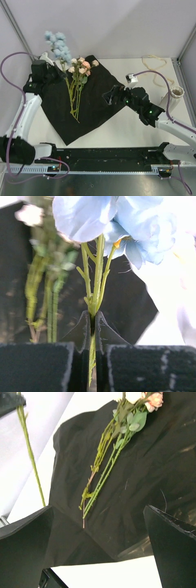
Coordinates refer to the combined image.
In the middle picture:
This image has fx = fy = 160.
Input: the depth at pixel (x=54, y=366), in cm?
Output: 3.1 centimeters from the camera.
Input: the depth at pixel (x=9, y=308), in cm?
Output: 33.6 centimeters from the camera.
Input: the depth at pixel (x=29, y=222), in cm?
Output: 35.7 centimeters from the camera.
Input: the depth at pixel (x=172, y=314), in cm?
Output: 61.2 centimeters from the camera.
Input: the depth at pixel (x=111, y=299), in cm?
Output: 47.3 centimeters from the camera.
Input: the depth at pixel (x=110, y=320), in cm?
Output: 46.1 centimeters from the camera.
